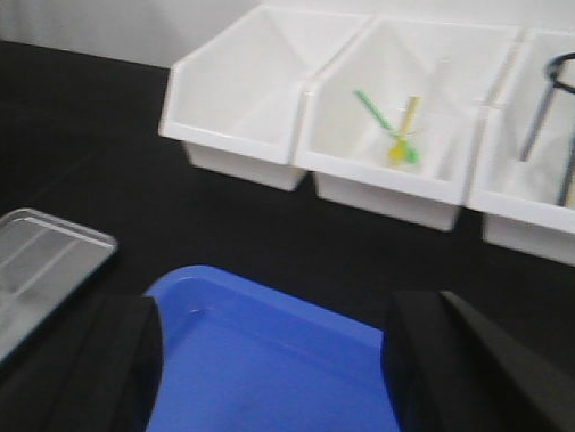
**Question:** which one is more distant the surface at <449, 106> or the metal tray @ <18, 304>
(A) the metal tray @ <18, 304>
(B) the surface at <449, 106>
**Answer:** B

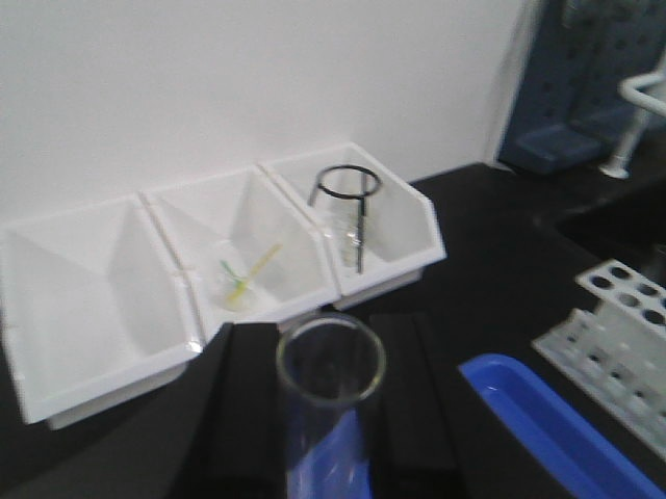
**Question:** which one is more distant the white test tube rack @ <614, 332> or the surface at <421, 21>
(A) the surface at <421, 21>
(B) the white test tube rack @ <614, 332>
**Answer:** A

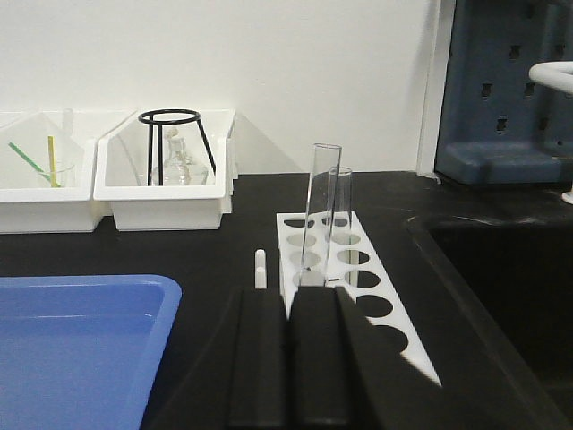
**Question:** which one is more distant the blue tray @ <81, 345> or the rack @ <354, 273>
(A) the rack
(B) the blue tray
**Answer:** B

